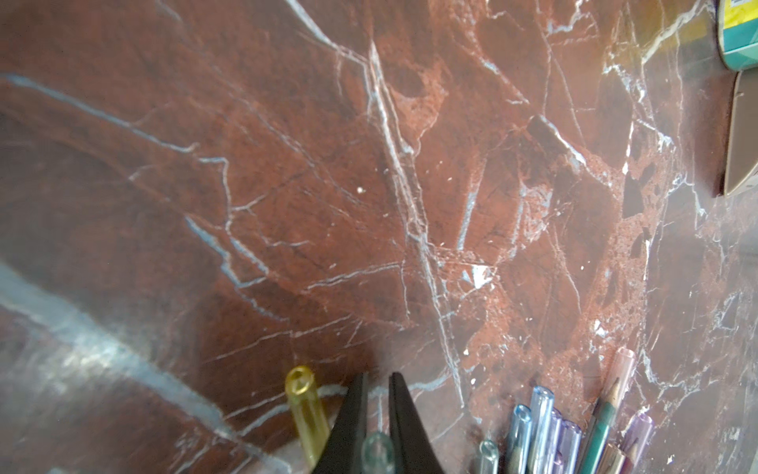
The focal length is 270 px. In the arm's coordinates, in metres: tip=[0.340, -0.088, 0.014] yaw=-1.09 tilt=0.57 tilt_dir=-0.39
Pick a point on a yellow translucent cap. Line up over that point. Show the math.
Yellow translucent cap: at (305, 404)
Going straight down, the gripper lands at: (372, 380)
Error right in the picture ≈ -0.025 m
Error up in the picture ≈ 0.003 m
Picture right, in the arm's axes = (cos(yaw), sin(yaw)) = (cos(-1.09), sin(-1.09)) = (0.462, -0.887)
Picture up, in the arm's axes = (-sin(yaw), cos(yaw)) = (0.887, 0.462)
Move = error right · picture right + error up · picture up = -0.025 · (0.462, -0.887) + 0.003 · (0.887, 0.462) = (-0.009, 0.024) m
New position = tip + move = (0.340, -0.088) + (-0.009, 0.024) = (0.331, -0.064) m
Distance to move = √((-0.009)² + 0.024²) = 0.026 m
Lined up before the move (within 0.02 m)? 0.026 ≥ 0.02, so no
